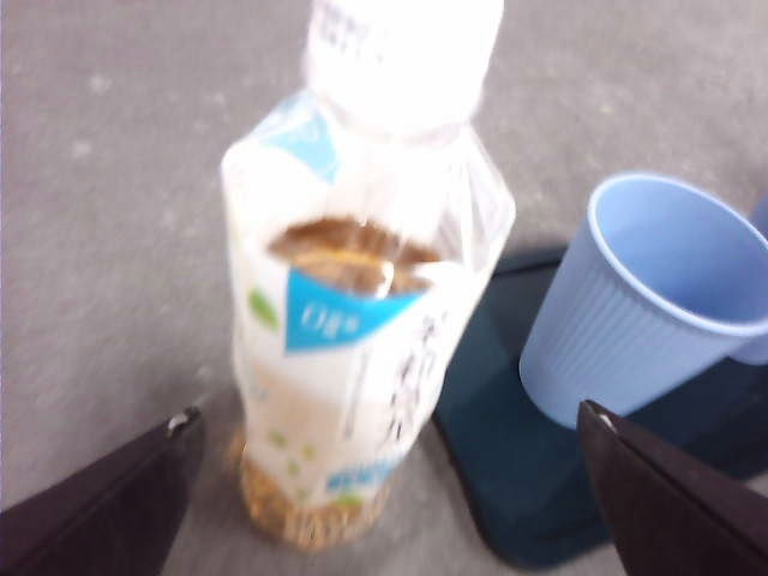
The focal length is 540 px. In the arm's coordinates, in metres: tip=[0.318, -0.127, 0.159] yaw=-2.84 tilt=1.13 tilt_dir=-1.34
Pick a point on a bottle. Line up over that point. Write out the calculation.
Bottle: at (361, 337)
Going straight down, the gripper lands: below the image
Error right in the image ≈ -0.010 m
Error up in the image ≈ 0.004 m
Image right, in the arm's axes = (cos(yaw), sin(yaw)) = (cos(-2.84), sin(-2.84)) = (-0.955, -0.297)
Image up, in the arm's axes = (-sin(yaw), cos(yaw)) = (0.297, -0.955)
Move = error right · image right + error up · image up = -0.010 · (-0.955, -0.297) + 0.004 · (0.297, -0.955) = (0.011, -0.001) m
Target = tip + move = (0.318, -0.127) + (0.011, -0.001) = (0.329, -0.128) m
Distance to move = √(0.011² + (-0.001)²) = 0.011 m
Lined up before the move (within 0.02 m)? 0.011 < 0.02, so yes
